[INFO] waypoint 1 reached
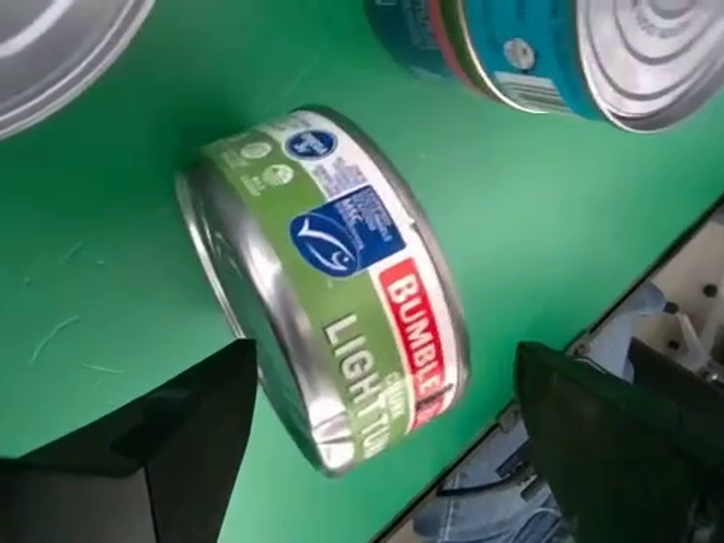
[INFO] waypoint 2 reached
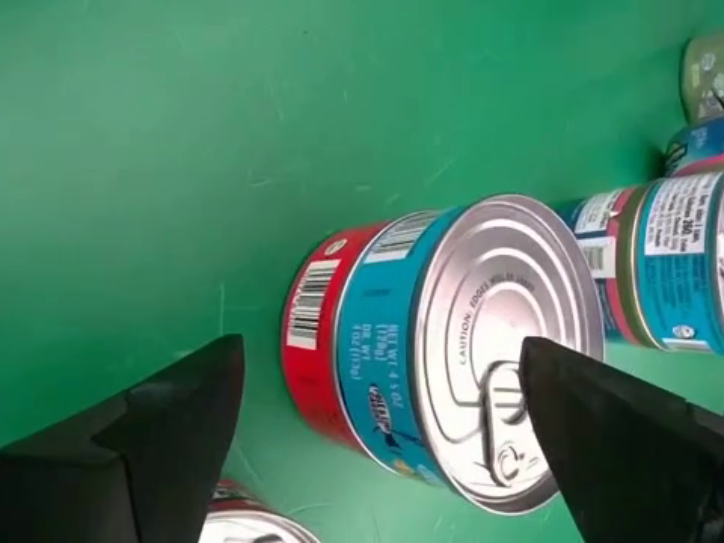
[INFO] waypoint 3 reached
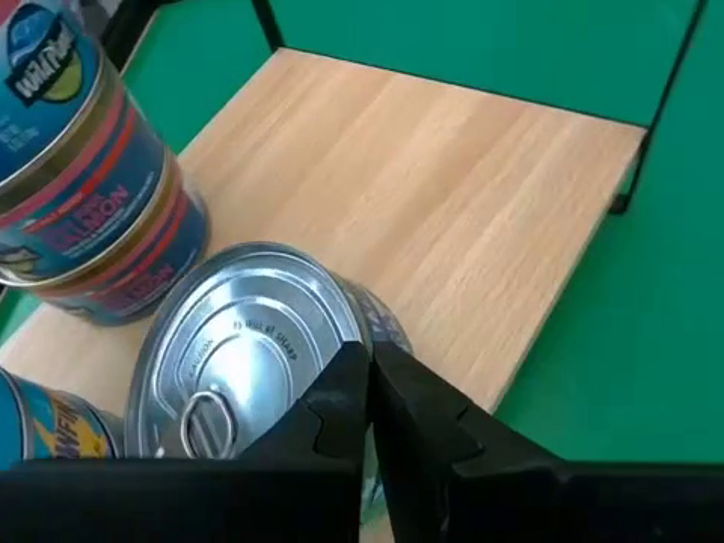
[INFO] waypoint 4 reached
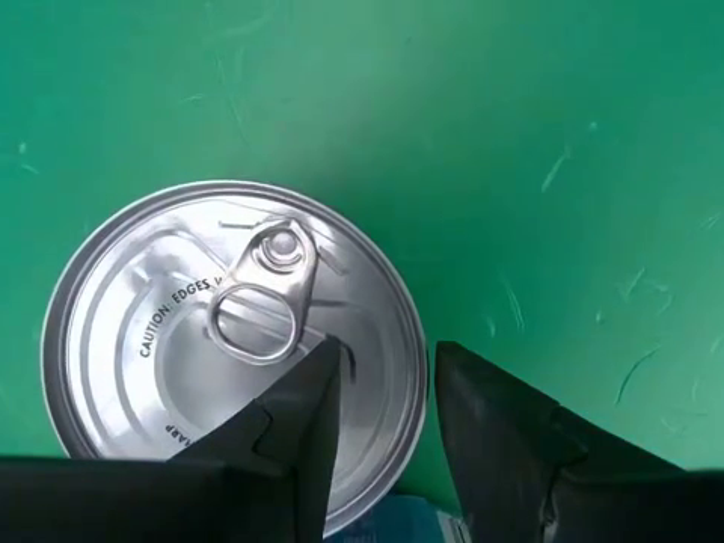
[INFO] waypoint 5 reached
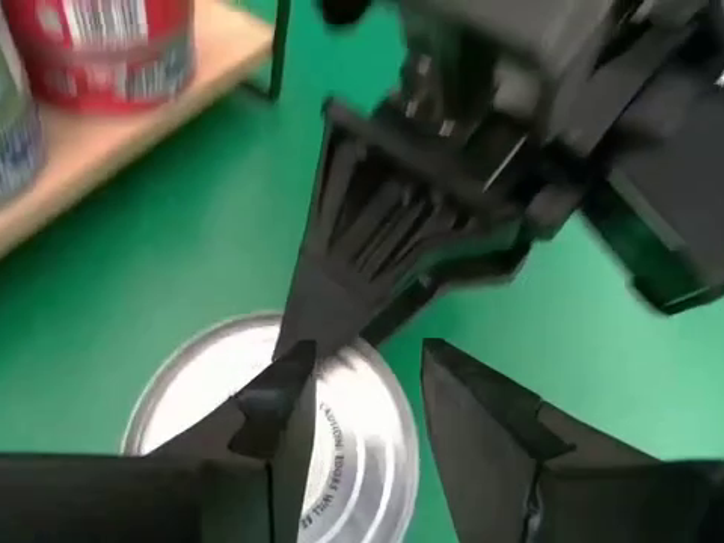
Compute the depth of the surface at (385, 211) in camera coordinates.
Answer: I'd estimate 13.1 centimeters.
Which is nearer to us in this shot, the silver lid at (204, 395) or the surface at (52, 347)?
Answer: The silver lid at (204, 395).
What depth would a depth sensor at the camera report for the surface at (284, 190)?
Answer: Around 26.9 centimeters.
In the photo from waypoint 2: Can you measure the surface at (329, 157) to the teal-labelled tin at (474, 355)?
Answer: My estimate is 8.9 centimeters.
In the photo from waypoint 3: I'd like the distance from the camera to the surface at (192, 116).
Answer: Depth: 34.1 centimeters.
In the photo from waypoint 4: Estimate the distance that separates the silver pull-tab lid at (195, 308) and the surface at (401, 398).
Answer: Around 5.5 centimeters.
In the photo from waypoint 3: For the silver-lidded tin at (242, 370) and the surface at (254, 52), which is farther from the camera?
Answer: The surface at (254, 52), by depth.
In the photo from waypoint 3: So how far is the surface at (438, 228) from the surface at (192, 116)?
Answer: About 23.1 centimeters.
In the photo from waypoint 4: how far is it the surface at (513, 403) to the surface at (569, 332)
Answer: Somewhere around 7.5 centimeters.
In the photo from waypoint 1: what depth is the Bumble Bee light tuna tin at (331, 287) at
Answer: The camera is 8.6 centimeters from the Bumble Bee light tuna tin at (331, 287).
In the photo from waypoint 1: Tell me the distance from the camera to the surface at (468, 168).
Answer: Roughly 20.3 centimeters from the viewpoint.
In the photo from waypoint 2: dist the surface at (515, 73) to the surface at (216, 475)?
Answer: My estimate is 23.3 centimeters.
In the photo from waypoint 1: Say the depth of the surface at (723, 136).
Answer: 31.3 centimeters, roughly.
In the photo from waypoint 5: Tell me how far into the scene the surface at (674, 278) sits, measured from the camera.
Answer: The surface at (674, 278) sits about 13.8 centimeters away.
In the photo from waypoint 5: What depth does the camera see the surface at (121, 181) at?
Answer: Somewhere near 24.8 centimeters.
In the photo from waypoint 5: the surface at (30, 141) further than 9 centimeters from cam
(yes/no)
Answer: yes
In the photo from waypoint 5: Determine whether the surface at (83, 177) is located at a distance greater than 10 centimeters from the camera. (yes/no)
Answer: yes
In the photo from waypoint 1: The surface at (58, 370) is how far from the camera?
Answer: I'd estimate 14.3 centimeters.
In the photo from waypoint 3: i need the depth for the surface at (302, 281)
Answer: I'd say 12.4 centimeters.
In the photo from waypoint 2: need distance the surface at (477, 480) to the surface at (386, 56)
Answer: My estimate is 15.6 centimeters.
